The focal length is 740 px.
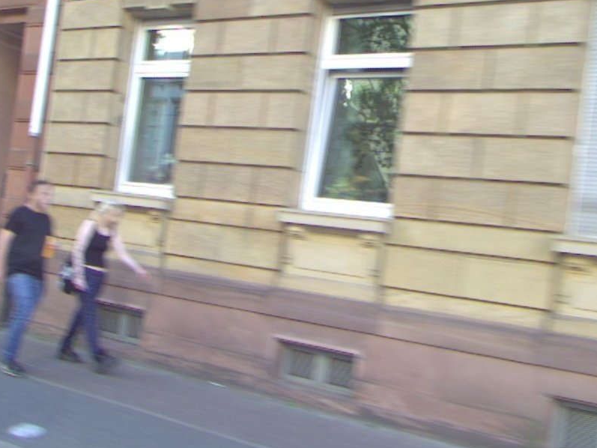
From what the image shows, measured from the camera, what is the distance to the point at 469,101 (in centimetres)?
659

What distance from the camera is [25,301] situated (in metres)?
6.93

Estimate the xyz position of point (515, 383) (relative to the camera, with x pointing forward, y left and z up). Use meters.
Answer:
(6.05, -1.80, -1.27)

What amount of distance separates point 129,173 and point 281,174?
8.22 feet

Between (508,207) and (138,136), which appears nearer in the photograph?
(508,207)

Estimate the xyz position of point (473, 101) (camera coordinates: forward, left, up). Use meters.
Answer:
(6.57, -1.55, 1.03)

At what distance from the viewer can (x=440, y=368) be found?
6.41 metres

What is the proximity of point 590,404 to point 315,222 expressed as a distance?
2895 millimetres

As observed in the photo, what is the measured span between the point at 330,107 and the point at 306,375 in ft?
8.99

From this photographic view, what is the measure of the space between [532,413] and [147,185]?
17.0ft

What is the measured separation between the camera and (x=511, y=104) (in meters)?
6.38

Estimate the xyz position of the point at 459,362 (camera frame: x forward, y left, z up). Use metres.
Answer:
(6.31, -1.39, -1.15)

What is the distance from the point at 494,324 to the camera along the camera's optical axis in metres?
6.25

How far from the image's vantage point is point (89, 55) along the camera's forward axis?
926 centimetres

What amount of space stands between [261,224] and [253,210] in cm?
16

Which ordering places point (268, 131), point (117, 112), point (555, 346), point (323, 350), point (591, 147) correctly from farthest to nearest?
point (117, 112) → point (268, 131) → point (323, 350) → point (591, 147) → point (555, 346)

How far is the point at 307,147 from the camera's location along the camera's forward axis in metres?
7.66

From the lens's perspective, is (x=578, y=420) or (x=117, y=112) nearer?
(x=578, y=420)

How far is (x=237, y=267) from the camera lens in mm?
7760

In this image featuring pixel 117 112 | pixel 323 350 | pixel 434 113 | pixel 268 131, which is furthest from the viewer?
pixel 117 112

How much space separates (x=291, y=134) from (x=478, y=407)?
10.4 feet

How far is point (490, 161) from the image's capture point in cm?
642

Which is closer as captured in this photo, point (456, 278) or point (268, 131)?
point (456, 278)
